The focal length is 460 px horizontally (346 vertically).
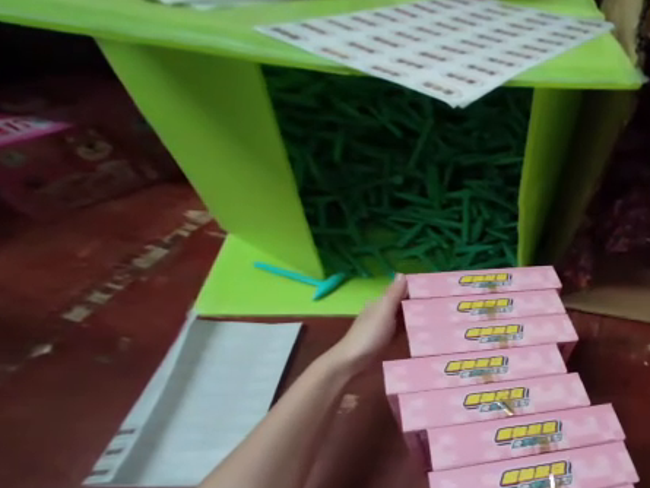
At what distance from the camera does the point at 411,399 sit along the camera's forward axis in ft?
1.005

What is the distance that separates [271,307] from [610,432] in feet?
1.485

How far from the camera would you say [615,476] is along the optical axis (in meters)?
0.221

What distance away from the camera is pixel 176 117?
1.868ft

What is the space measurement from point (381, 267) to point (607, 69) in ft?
1.355

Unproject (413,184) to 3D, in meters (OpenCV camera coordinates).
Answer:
(0.119, -0.116, 0.722)

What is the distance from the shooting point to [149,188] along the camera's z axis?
87.1 cm

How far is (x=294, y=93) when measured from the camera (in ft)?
2.354

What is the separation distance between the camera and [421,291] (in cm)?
39.4

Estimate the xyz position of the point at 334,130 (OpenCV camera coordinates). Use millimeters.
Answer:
(21, -194, 735)

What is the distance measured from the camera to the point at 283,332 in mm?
594

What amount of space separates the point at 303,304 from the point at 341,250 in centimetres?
11.5

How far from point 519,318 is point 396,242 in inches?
13.70

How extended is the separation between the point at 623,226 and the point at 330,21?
0.446 m

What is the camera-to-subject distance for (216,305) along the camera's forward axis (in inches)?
25.60

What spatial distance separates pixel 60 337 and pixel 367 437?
36.2 centimetres

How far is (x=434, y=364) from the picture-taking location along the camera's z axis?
32.8 cm

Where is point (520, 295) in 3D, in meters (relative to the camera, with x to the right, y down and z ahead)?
(0.147, 0.048, 0.366)
